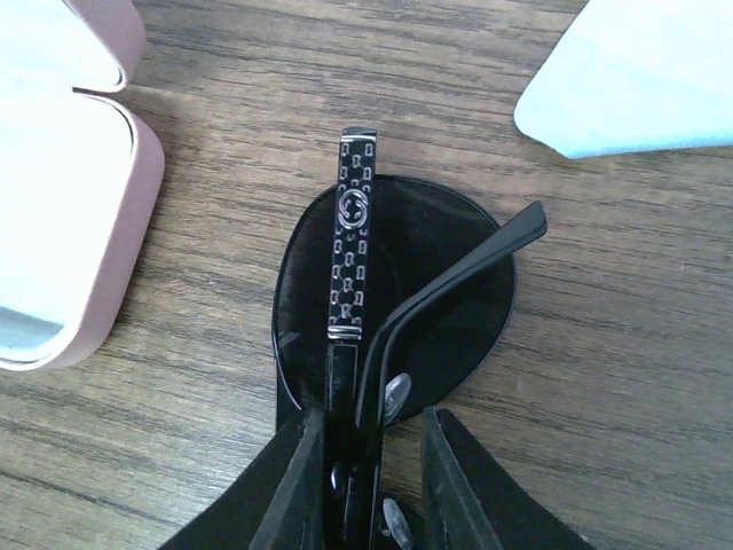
measured depth of pixel (x=655, y=353) (millimeters)	103
pixel (x=125, y=470) camera distance (millimeters)	113
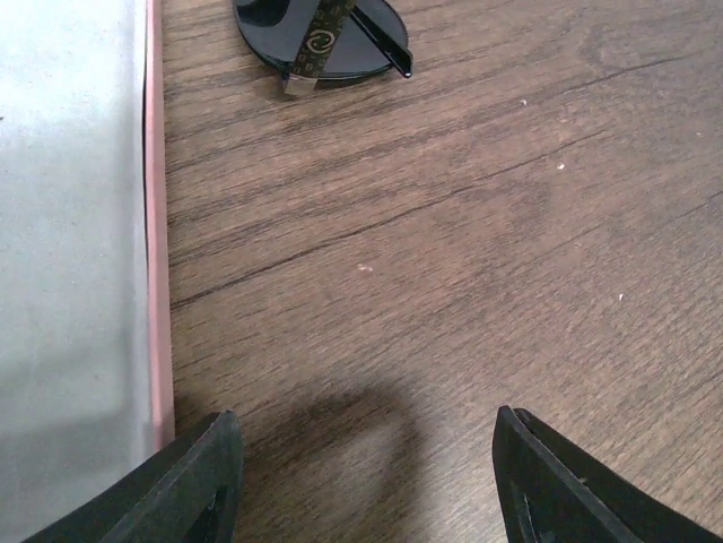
measured depth of pixel (x=481, y=234) (millimeters)	139
pixel (x=176, y=218) camera distance (millimeters)	117
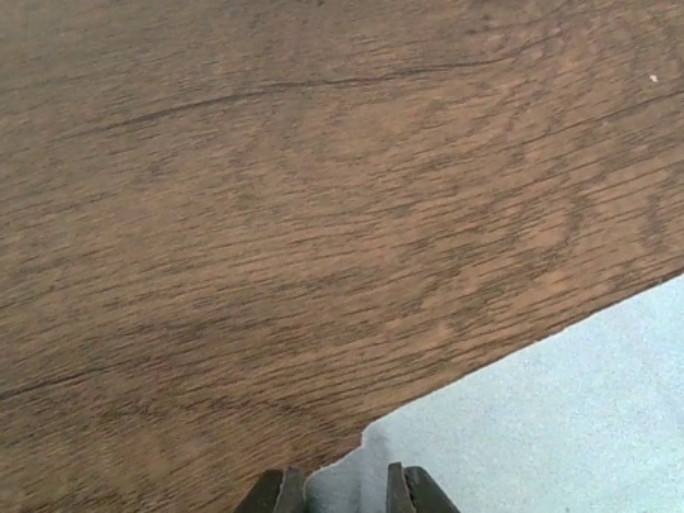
measured depth of pixel (x=486, y=259) (millimeters)	113
pixel (x=20, y=44) camera distance (millimeters)	117
